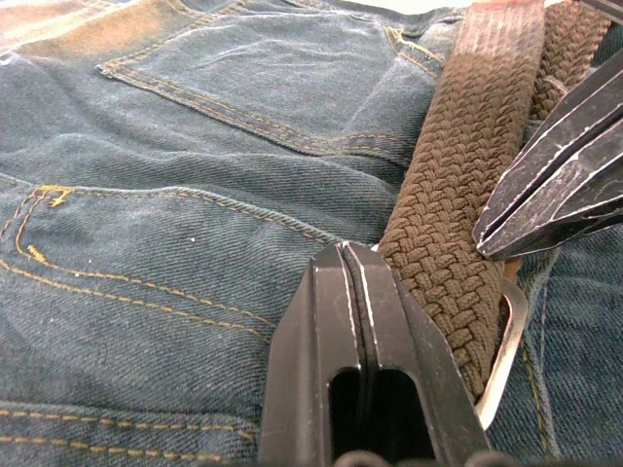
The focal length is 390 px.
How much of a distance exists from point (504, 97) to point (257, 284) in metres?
0.11

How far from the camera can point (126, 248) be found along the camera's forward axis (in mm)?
117

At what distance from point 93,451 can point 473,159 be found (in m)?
0.13

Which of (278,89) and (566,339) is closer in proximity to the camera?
(566,339)

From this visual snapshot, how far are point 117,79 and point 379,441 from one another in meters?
0.22

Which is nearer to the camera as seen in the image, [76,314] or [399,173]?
[76,314]

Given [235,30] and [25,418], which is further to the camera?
[235,30]

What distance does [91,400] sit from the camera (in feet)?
0.30

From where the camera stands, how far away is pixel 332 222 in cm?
12.4

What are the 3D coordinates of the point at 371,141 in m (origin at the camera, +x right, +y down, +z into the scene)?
(0.024, -0.037, 0.156)

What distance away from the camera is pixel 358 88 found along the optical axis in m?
0.20

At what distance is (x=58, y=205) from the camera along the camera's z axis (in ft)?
0.44

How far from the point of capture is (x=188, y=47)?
230mm

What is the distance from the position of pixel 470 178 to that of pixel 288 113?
0.319 ft

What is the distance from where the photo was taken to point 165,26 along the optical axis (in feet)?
0.82

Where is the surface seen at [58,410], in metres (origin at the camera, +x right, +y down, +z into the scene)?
(-0.061, 0.043, 0.091)

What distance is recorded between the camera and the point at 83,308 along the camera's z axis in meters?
0.10

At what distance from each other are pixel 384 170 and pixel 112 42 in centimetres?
19.7

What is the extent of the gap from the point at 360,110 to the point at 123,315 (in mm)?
133

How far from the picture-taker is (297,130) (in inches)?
6.75

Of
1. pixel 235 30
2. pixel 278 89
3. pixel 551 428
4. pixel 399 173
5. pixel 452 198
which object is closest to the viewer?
pixel 551 428

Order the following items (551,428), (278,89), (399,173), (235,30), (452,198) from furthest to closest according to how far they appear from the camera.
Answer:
(235,30) > (278,89) > (399,173) > (452,198) > (551,428)

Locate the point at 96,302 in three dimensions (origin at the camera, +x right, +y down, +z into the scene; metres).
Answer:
(-0.060, 0.020, 0.106)
